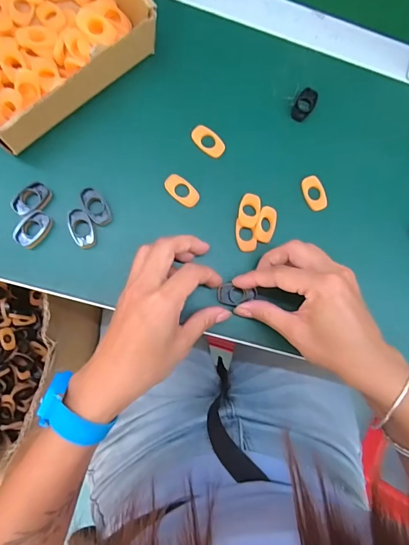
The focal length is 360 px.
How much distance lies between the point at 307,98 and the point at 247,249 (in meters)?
0.16

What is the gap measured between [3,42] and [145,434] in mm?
420

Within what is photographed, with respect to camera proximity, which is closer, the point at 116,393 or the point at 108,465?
the point at 116,393

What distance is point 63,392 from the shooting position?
0.882 ft

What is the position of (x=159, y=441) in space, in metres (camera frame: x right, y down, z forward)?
(-0.053, 0.201, 0.432)

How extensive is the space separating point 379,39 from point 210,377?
447mm

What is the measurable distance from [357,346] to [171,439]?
0.27 m

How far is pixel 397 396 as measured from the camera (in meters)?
0.27

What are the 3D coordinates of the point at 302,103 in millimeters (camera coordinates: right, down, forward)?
(94, -163, 351)

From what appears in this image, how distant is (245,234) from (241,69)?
15.3 cm

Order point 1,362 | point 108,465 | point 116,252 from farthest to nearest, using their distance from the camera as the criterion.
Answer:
point 1,362
point 108,465
point 116,252

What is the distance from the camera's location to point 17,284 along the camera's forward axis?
0.30m

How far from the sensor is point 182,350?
28.2cm

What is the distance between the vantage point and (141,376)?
0.26 m

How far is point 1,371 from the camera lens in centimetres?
54.5

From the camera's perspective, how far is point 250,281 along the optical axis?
0.989 feet

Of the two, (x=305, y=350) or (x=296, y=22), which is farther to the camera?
(x=296, y=22)

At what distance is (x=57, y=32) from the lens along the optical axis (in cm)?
31.0

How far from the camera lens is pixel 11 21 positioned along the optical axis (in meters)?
0.31

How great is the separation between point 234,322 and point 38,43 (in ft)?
0.96

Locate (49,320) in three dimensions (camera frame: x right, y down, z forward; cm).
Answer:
(-15.9, 4.9, 37.4)

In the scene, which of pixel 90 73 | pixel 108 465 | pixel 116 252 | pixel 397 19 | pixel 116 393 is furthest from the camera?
pixel 397 19

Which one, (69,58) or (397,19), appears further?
(397,19)
